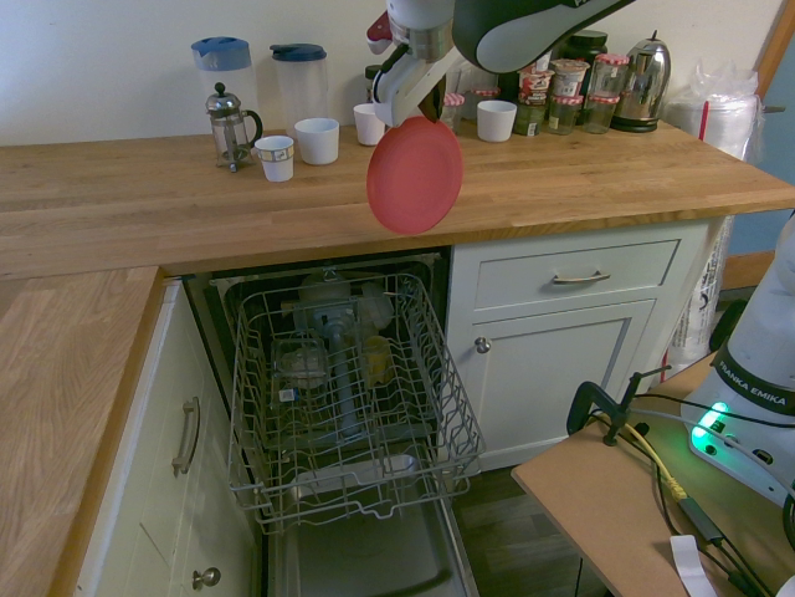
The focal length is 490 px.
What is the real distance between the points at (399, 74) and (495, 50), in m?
0.165
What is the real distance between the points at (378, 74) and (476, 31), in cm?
16.2
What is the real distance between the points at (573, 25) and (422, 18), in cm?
17.3
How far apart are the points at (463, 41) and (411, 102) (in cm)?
18.4
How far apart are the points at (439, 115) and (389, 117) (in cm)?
14.9
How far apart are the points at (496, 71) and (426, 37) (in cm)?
12.0
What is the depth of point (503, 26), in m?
0.450
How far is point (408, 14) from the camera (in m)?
0.548
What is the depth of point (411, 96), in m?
0.648
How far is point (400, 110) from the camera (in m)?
0.647
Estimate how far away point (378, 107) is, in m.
0.642
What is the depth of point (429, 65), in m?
0.638
